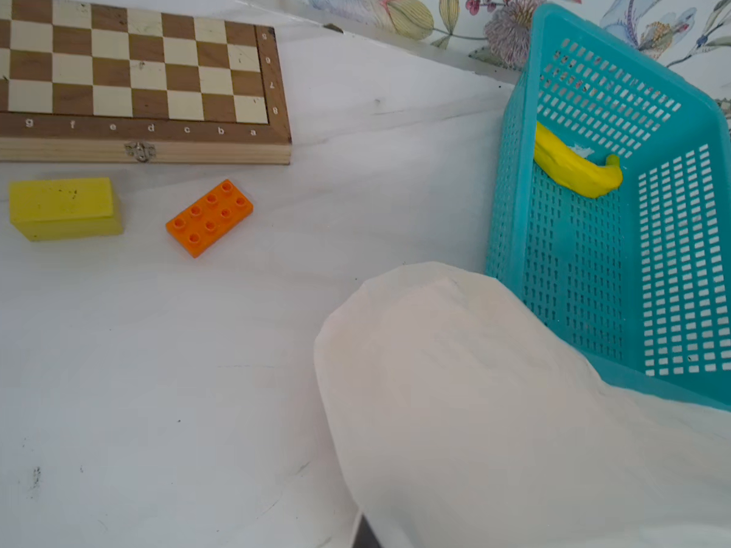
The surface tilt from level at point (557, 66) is 78 deg.
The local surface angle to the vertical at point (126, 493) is 90 deg.
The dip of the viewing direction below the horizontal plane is 63 deg.
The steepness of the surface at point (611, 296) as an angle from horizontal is 1 deg.
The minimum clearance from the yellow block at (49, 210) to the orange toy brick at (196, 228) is 3 cm.
